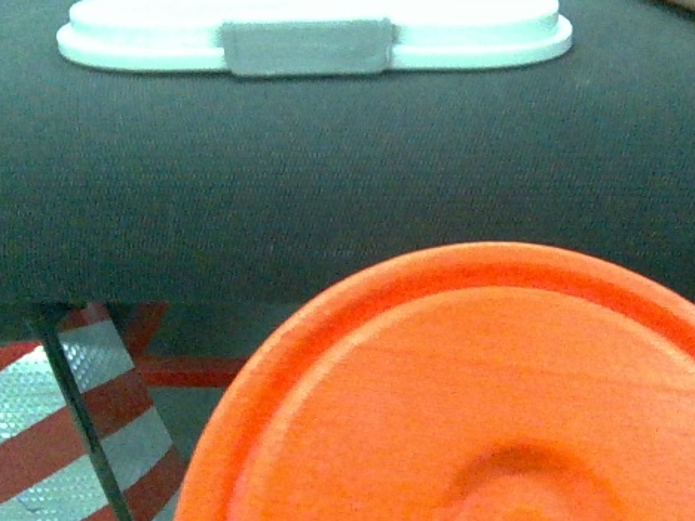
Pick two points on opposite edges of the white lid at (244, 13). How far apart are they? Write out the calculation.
Physical size ≈ 20.0 cm
Opposite edges: (69, 17), (556, 6)
Size in the image = √((556 - 69)² + (17 - 6)²) = 487 px
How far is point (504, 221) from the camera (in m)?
0.18
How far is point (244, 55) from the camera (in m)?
0.22
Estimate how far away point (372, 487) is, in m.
0.07
